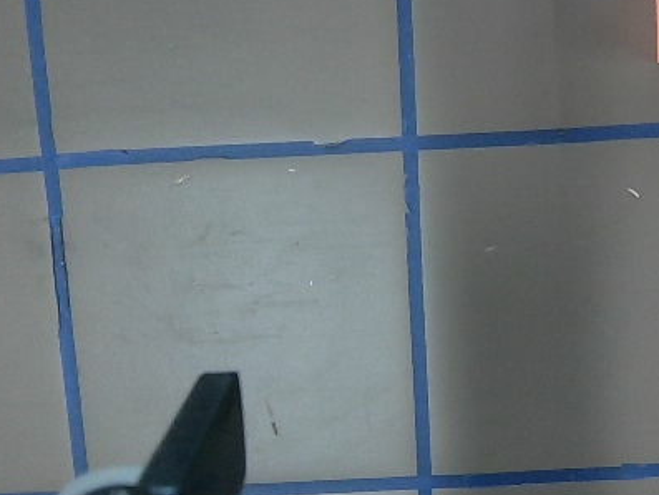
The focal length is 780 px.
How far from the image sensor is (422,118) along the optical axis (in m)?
0.501

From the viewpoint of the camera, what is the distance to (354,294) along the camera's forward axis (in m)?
0.528

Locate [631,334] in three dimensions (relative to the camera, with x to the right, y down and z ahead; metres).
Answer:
(0.204, 0.060, 0.511)

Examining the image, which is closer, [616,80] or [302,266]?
[616,80]

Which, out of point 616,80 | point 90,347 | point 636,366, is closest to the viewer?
point 616,80

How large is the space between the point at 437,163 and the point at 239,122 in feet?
0.434

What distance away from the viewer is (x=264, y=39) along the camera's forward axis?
19.81 inches

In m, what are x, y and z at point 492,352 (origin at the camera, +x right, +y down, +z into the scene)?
(0.110, 0.072, 0.525)

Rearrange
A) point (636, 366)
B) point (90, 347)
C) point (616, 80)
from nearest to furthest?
1. point (616, 80)
2. point (636, 366)
3. point (90, 347)

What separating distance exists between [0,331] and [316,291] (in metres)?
0.217

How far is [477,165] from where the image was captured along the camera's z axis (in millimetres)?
502

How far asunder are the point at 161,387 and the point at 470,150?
0.266 meters

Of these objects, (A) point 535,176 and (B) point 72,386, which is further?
(B) point 72,386

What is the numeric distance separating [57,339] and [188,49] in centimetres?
21.7

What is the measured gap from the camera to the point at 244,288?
0.536 meters

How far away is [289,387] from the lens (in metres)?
0.546

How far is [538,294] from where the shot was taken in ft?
1.685

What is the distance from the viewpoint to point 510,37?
485 millimetres

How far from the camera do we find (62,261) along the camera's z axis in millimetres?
547

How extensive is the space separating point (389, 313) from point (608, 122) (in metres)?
0.193

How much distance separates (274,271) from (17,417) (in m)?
0.208

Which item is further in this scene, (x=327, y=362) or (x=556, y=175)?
(x=327, y=362)

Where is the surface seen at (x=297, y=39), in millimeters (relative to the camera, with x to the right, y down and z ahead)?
(-20, -135, 501)
